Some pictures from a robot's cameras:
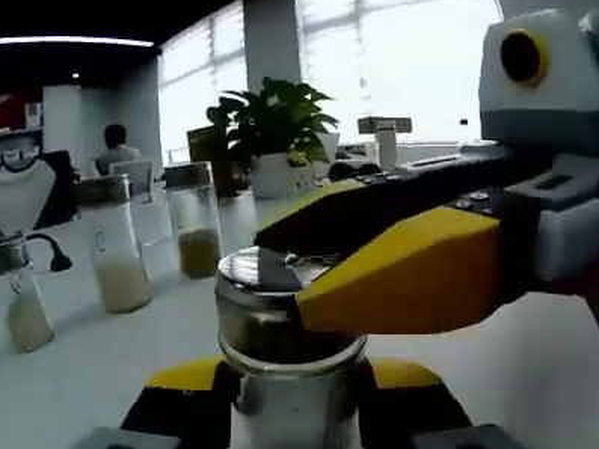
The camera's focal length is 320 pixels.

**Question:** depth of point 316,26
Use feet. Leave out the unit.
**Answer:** 7.9

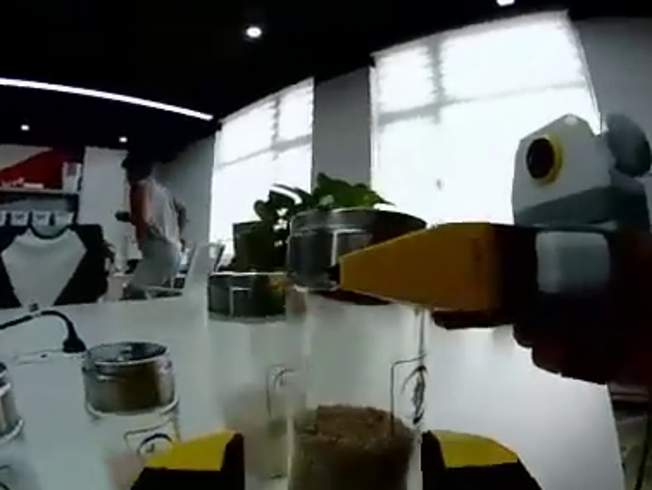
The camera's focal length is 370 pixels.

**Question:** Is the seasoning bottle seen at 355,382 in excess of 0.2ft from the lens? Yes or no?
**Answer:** Yes.

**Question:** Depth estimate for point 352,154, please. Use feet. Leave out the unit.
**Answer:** 9.6

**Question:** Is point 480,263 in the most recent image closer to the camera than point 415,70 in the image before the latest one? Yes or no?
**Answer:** Yes.

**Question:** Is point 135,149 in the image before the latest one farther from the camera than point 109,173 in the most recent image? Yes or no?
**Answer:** No.

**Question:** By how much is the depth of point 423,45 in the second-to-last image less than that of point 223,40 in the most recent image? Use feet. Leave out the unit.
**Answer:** 3.2

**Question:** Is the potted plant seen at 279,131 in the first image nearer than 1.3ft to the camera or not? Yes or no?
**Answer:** No.

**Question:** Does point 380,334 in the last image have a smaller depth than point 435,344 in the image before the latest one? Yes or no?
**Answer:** Yes.

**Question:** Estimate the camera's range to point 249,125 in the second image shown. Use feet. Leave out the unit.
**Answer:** 13.0

